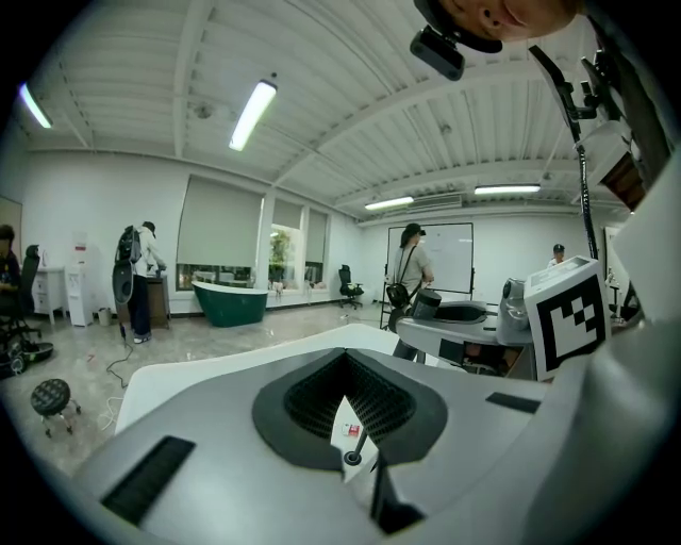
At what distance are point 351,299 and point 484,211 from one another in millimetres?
3934

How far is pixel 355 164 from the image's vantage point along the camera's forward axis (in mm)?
2542

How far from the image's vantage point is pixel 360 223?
4818 mm

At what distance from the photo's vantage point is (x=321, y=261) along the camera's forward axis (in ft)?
14.342

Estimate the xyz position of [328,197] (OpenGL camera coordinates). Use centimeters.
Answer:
(-38.8, 186.9, -390.9)

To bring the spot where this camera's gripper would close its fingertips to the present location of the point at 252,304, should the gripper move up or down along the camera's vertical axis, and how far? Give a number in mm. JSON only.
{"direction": "down", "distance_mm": 505}

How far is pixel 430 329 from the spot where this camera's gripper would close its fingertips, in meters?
0.075

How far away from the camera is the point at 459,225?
1.772 metres

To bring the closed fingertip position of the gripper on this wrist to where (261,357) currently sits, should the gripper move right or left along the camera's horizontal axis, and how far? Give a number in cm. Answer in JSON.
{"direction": "left", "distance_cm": 42.8}

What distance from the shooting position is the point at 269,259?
331.9cm

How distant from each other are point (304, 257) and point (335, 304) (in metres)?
1.531

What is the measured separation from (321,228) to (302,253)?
3.147ft

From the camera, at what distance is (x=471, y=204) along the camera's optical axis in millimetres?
3074

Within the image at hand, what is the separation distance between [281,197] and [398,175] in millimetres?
2499

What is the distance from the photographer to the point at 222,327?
2061 millimetres

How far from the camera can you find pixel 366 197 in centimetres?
342.0

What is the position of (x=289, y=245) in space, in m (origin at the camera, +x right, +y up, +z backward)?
(-1.256, 0.585, -3.653)

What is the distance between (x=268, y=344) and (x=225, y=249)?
79.32 inches

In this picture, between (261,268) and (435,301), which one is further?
(261,268)

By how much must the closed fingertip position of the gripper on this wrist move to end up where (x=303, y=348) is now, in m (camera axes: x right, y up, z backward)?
(-0.248, -0.423, -0.794)

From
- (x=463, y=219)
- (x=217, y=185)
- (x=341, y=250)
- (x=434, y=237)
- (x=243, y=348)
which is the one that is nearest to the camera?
(x=243, y=348)

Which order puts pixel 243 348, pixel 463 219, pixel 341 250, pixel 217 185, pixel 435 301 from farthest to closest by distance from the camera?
pixel 341 250 → pixel 463 219 → pixel 217 185 → pixel 243 348 → pixel 435 301

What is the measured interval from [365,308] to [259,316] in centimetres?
267.7

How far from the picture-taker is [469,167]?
1.967m

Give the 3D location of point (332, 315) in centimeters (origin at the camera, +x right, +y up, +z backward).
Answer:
(-23.3, -97.7, -336.8)

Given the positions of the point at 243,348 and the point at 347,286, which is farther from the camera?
the point at 347,286

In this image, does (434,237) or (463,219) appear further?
(463,219)
